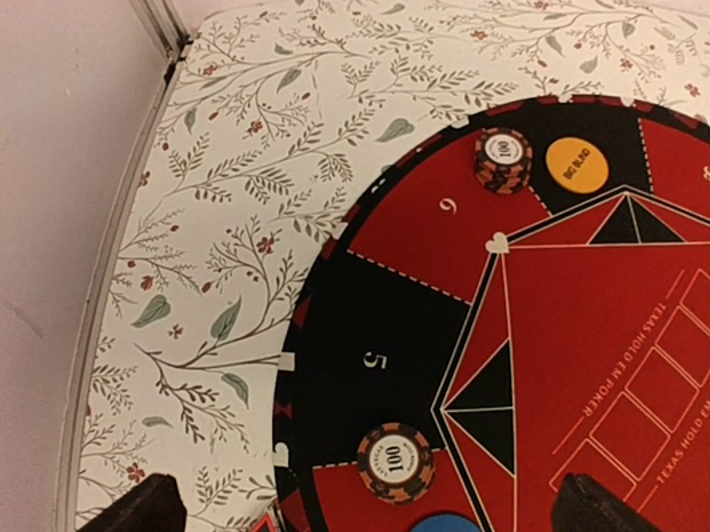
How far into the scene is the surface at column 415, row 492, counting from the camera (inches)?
8.7

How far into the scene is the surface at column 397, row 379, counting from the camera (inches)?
10.3

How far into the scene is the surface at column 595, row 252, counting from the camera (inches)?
10.7

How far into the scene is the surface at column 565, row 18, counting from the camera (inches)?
14.8

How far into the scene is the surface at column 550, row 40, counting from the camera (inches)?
14.3

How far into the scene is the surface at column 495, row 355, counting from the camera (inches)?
10.1

